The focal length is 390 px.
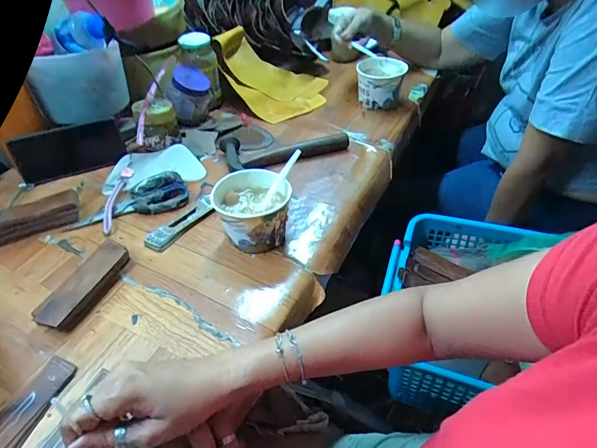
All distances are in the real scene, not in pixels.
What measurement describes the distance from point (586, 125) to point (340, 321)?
1.588 feet

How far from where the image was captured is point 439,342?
377 mm

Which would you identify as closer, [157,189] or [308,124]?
[157,189]

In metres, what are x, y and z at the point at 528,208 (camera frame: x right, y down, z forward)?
(0.437, -0.030, 0.743)

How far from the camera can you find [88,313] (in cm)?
46.3

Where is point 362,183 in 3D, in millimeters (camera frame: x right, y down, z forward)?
(104, -66, 634)

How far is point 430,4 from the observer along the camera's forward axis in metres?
1.190

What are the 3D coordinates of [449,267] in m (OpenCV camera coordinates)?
(0.263, 0.076, 0.683)

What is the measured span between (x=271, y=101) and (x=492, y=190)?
51.3 centimetres

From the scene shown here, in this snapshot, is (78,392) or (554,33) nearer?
(78,392)

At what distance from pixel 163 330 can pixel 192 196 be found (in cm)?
24.6

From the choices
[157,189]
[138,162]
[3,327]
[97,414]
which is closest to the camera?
[97,414]

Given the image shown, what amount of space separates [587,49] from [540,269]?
0.447 meters

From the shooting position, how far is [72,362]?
1.366ft

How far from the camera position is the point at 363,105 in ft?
2.668

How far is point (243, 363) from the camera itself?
0.349 meters

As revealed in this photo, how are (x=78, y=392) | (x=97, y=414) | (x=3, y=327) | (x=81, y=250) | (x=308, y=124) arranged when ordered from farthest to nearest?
1. (x=308, y=124)
2. (x=81, y=250)
3. (x=3, y=327)
4. (x=78, y=392)
5. (x=97, y=414)

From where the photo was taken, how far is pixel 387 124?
0.763m

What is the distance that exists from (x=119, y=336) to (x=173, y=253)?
5.05 inches

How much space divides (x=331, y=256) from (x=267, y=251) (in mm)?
87

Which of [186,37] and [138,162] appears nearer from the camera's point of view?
[138,162]

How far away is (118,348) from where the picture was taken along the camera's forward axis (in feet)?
1.396

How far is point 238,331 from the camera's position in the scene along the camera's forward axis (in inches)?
17.19
